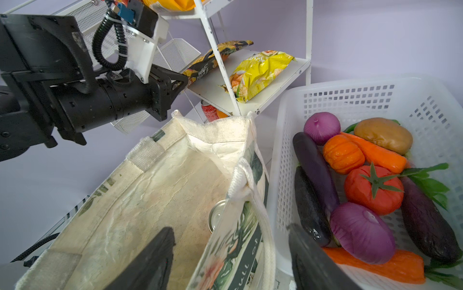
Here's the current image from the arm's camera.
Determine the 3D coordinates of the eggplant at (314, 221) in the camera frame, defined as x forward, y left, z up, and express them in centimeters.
27.0, -14.3, -12.7
